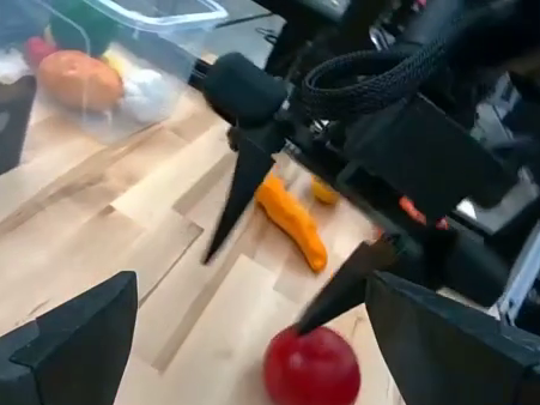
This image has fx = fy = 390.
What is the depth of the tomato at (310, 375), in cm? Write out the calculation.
True span ~ 6.5 cm
Opposite edges: (264, 375), (359, 375)
Apparent span = 359 - 264 = 95 px
Depth = focal length * true span / apparent span = 390 * 6.5 / 95 = 26.7 cm
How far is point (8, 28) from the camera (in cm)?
41.5
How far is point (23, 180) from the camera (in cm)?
35.3
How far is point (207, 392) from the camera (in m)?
0.275
